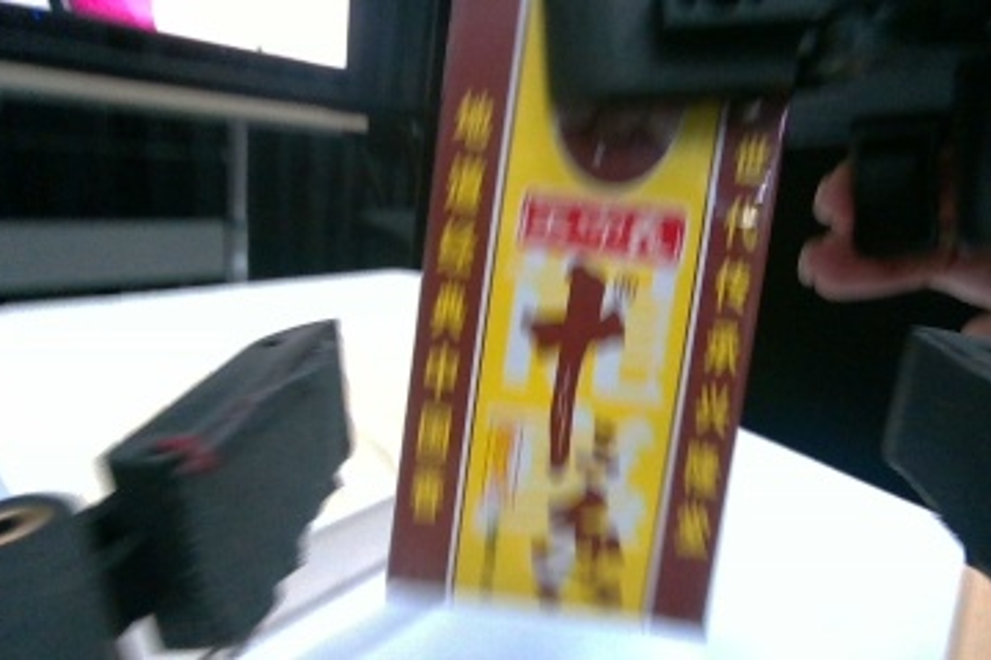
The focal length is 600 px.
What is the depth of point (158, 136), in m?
1.683
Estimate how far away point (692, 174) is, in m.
0.090
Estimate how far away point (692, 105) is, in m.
0.089
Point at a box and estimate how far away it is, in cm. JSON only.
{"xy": [601, 204], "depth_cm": 9.1}
